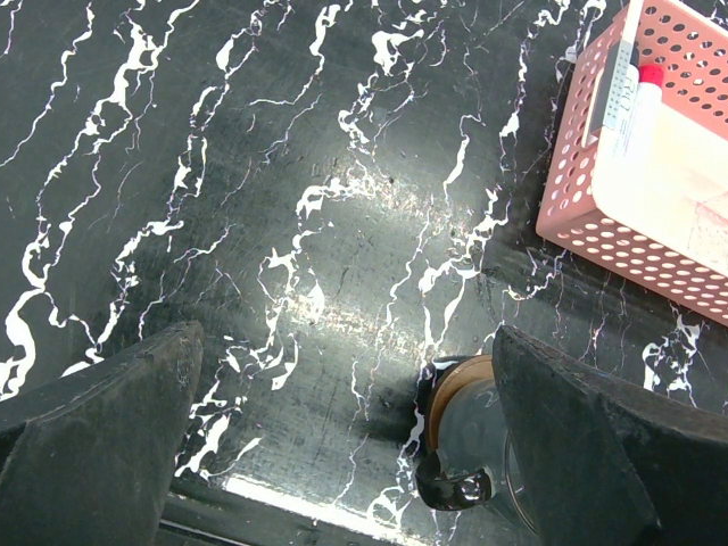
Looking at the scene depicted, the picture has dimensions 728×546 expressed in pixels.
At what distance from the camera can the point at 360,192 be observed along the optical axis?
0.374m

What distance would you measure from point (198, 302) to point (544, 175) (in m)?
0.305

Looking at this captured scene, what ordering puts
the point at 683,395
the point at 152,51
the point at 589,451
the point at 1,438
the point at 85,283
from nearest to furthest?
the point at 1,438 → the point at 589,451 → the point at 85,283 → the point at 152,51 → the point at 683,395

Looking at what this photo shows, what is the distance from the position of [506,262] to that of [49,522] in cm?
37.0

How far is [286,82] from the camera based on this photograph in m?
0.373

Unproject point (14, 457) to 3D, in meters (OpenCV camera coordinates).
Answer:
(-0.048, 0.025, 0.066)

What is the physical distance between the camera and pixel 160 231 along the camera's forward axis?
325 mm

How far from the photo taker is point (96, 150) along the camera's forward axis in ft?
1.056

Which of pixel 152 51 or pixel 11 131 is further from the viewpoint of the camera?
pixel 152 51

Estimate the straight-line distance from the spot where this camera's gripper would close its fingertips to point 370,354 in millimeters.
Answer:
207

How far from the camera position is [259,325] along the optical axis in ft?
1.092

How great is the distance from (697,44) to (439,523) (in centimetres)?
44.2

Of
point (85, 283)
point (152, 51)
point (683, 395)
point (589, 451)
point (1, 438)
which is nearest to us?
point (1, 438)

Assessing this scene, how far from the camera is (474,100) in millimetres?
422

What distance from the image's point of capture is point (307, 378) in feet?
1.103

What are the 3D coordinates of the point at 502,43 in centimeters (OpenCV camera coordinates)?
(12.4, -20.6, 44.3)

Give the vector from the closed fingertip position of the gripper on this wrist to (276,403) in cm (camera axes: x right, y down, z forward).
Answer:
(-5.3, 6.8, 17.8)

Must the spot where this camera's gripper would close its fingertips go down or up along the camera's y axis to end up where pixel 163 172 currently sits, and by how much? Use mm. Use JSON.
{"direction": "up", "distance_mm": 88}

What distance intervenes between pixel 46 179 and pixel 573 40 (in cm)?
46.5

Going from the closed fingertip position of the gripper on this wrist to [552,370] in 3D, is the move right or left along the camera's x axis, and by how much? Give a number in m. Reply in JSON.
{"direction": "right", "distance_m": 0.046}

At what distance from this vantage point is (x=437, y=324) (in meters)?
0.373

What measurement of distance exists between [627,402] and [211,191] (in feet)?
1.002

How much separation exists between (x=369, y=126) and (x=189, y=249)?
167 mm

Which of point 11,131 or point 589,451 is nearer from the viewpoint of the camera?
point 589,451

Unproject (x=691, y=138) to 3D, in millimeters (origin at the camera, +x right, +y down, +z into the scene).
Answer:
(323, -133, 488)

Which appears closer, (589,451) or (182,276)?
(589,451)

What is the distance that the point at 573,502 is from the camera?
96 mm
